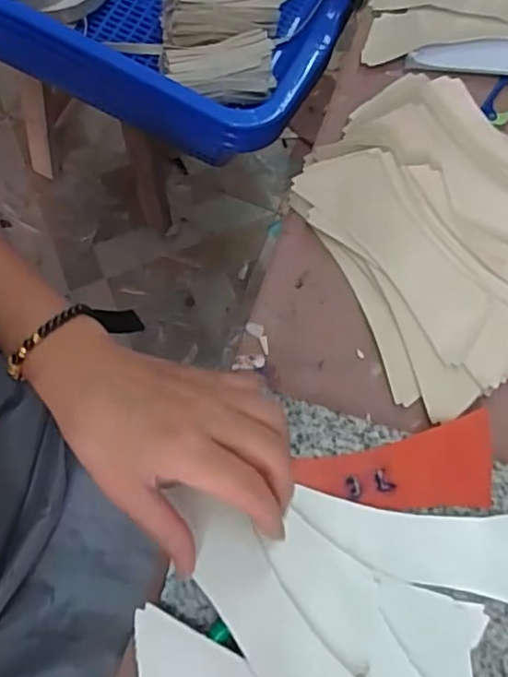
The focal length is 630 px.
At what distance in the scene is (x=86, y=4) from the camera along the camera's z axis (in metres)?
0.70

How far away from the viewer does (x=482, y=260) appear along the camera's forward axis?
1.456 feet

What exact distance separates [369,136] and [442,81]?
0.201 feet

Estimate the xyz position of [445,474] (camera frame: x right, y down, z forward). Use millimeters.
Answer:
(112, 76, 418)

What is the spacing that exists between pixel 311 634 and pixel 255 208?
91.6 cm

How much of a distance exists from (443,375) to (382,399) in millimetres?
43

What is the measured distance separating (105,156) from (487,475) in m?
0.98

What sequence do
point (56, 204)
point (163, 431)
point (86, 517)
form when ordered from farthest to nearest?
point (56, 204), point (86, 517), point (163, 431)

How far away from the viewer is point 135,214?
3.821ft

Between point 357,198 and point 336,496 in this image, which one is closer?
point 336,496

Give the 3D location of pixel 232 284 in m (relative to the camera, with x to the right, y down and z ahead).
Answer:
(-0.041, -0.104, 1.160)

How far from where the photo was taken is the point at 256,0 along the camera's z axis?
666mm

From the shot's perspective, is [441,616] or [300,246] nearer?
[441,616]

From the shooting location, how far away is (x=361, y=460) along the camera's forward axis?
41.3cm

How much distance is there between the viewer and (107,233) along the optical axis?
3.825 ft

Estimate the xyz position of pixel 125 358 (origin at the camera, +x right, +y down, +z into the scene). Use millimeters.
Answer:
(-72, 9, 357)

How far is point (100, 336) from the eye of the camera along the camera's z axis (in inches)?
14.28

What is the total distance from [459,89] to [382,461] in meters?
0.25

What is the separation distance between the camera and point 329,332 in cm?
45.7

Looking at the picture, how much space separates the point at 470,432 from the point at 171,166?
35.53 inches

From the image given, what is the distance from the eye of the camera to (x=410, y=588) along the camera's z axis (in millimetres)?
397

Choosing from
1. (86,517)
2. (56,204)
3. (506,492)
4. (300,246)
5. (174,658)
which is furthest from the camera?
(56,204)
